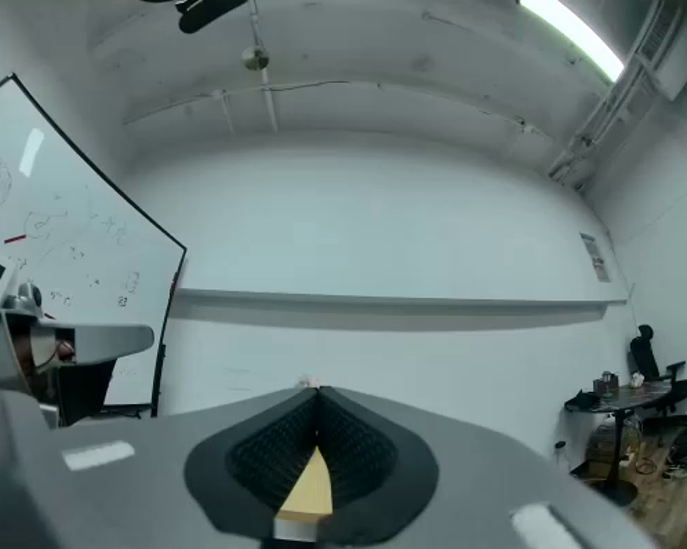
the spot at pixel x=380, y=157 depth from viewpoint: 158 centimetres.
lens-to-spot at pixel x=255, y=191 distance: 133 centimetres.
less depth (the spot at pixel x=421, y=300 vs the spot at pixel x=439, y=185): The spot at pixel x=421, y=300.
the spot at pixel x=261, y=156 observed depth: 152 centimetres.
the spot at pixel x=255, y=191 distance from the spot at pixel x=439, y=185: 136 centimetres.
